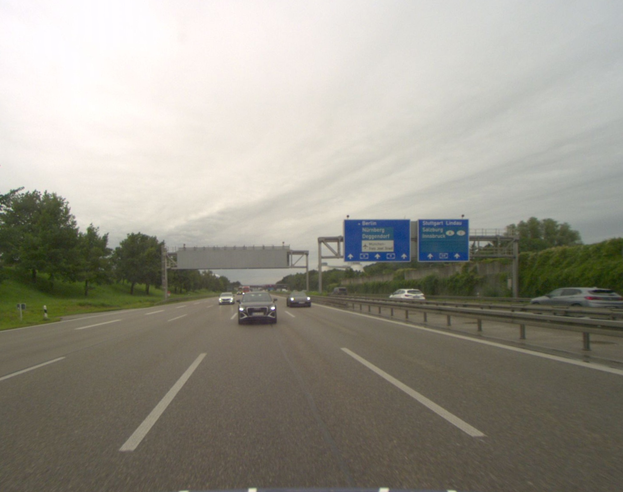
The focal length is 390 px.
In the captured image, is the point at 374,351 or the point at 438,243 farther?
the point at 438,243

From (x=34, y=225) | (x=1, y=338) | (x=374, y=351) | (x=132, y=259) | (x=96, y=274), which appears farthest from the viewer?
(x=132, y=259)

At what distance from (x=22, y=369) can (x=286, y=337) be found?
7810 millimetres

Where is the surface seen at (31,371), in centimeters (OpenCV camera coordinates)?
(-638, 279, 771)

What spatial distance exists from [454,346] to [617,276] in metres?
37.4

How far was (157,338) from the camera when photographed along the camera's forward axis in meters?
13.1

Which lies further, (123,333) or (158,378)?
(123,333)

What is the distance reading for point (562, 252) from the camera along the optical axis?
51.4 meters

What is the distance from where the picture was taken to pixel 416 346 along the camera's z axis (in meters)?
10.7

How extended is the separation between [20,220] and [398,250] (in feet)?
160

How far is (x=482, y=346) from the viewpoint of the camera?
10.5 m

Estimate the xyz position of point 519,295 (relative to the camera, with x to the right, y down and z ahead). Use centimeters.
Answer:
(2728, 710, 5702)

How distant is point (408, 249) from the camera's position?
2154 inches

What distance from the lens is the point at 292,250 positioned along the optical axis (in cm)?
6461

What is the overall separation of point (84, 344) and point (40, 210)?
146ft

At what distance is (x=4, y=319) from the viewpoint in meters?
21.5

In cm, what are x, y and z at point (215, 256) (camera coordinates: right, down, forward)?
(-1630, 167, 6313)

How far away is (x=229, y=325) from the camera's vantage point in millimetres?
17648

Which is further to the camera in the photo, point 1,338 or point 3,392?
point 1,338

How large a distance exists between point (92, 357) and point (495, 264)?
6510 centimetres

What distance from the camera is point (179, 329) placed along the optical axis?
639 inches

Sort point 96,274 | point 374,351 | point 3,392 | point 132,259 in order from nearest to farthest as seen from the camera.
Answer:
point 3,392 → point 374,351 → point 96,274 → point 132,259

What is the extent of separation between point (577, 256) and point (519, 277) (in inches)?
357
